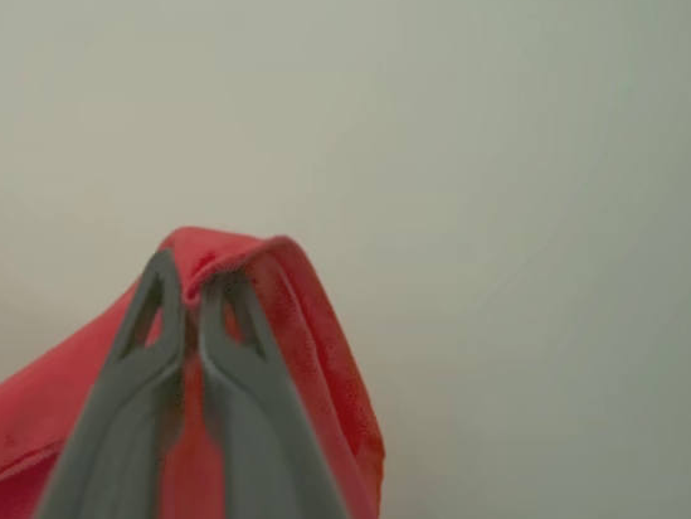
distance camera the surface at (651, 221)
about 13.6 inches
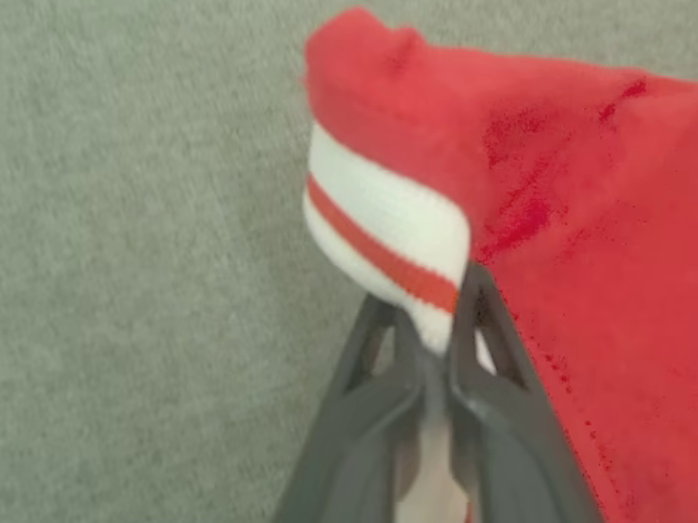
distance camera the surface at (6, 180)
about 6.3 inches
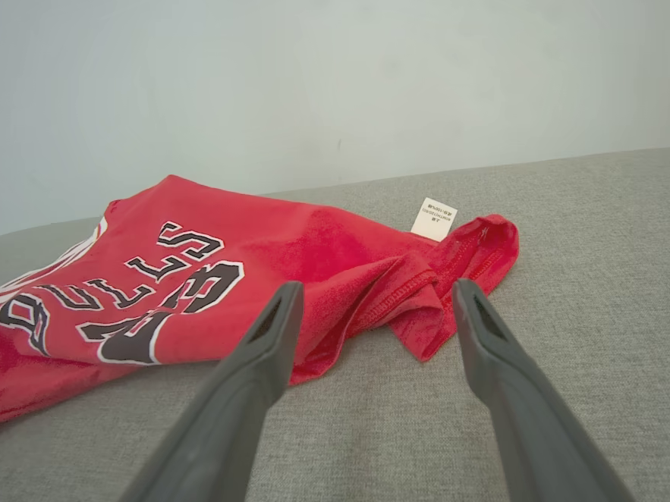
distance camera the surface at (651, 347)
about 6.3 inches
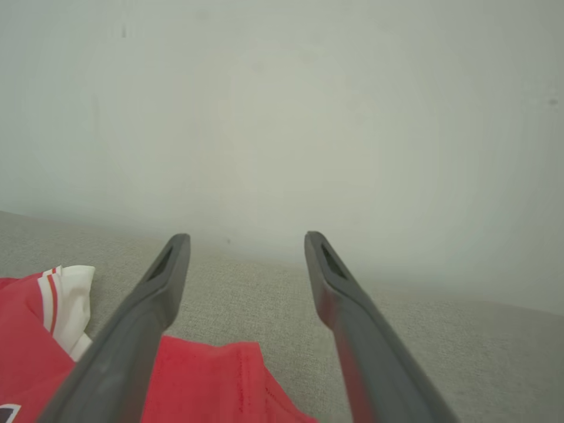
distance camera the surface at (251, 170)
about 18.2 inches
